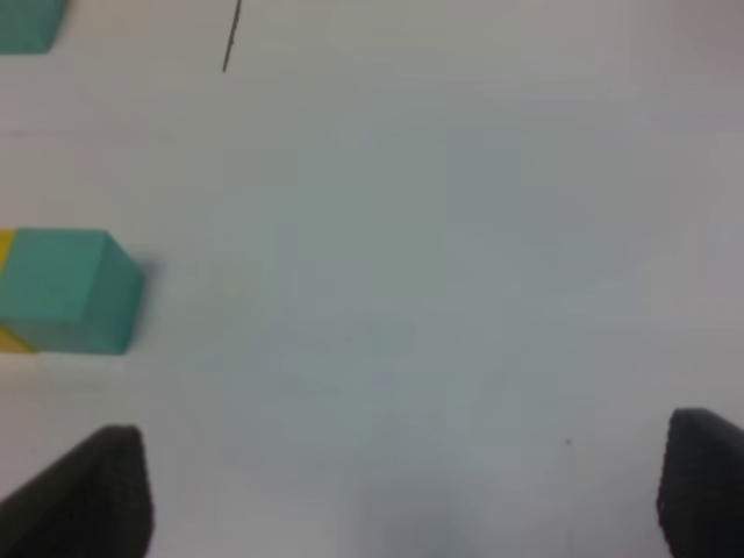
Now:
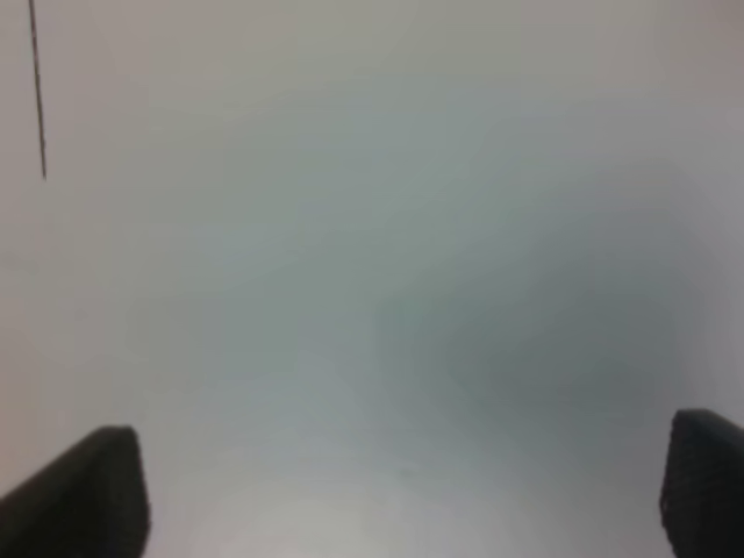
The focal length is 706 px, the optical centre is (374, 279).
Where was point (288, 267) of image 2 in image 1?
[478, 191]
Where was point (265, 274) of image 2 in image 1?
[450, 193]
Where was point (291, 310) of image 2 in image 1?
[472, 233]
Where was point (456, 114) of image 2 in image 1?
[694, 81]
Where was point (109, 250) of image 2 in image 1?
[290, 142]
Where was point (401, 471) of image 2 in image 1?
[579, 432]
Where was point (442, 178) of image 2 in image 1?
[671, 136]
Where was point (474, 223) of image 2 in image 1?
[705, 186]
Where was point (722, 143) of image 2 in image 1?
out of view
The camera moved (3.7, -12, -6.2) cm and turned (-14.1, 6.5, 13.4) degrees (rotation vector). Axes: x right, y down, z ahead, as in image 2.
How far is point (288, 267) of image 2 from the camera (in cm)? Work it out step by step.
In image 1: (478, 191)
Lens distortion: small
Without the rotation = (478, 191) rotated by (14.1, -6.5, -13.4) degrees = (356, -6)
Disparity in y = -6 − 267 = -273 px
Pixels from centre = -6 − 279 = -285 px
Depth = (focal length × move down − pixels from centre × move ahead) / disparity = (706 × (-12) − (-285) × (-6.2)) / (-273) = (-8472 − 1767) / (-273) = -10239 / (-273) = 37.5 cm
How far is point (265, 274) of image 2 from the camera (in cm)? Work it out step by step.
In image 1: (450, 193)
Lens distortion: small
Without the rotation = (450, 193) rotated by (14.1, -6.5, -13.4) degrees = (328, 3)
Disparity in y = 3 − 274 = -271 px
Pixels from centre = 3 − 279 = -276 px
Depth = (focal length × move down − pixels from centre × move ahead) / disparity = (706 × (-12) − (-276) × (-6.2)) / (-271) = (-8472 − 1711.2) / (-271) = -10183.2 / (-271) = 37.6 cm
